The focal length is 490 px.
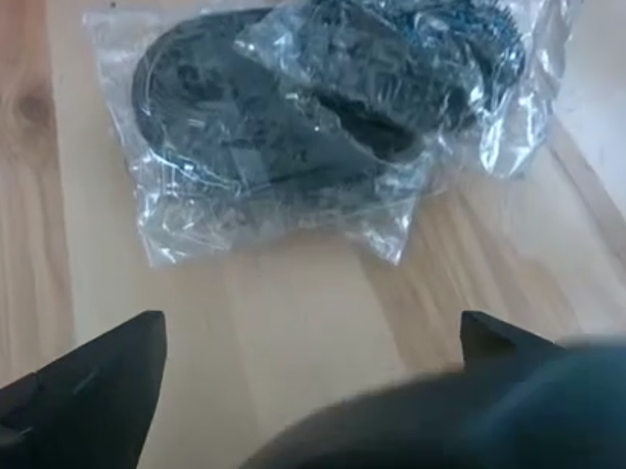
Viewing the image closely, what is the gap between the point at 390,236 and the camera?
158 mm

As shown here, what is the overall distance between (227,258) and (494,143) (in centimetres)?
9.0

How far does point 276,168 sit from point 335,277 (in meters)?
0.04

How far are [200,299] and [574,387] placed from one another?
100 mm

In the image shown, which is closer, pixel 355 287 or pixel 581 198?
pixel 355 287

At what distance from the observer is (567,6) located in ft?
0.63

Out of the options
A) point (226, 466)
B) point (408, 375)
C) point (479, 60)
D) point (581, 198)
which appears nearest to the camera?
point (226, 466)

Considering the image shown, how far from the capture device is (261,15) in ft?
0.54

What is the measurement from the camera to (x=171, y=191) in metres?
0.14

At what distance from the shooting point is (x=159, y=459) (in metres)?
0.12

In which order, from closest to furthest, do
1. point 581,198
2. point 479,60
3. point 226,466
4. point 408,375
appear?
1. point 226,466
2. point 408,375
3. point 479,60
4. point 581,198

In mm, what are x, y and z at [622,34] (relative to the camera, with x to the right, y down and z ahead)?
(148, -96, 250)

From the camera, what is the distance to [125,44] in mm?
157

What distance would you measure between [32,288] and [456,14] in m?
0.16

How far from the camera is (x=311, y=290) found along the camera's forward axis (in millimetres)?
152

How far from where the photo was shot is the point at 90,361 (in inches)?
2.89

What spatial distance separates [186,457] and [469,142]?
12.3 cm

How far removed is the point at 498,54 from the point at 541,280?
78 millimetres

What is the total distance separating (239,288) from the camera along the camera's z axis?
147 millimetres

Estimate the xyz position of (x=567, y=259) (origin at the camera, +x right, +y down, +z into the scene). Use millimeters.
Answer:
(88, 9, 178)

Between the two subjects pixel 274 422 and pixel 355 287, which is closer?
pixel 274 422

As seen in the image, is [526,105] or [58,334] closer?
[58,334]

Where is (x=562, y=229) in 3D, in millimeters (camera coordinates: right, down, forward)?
(90, -2, 184)
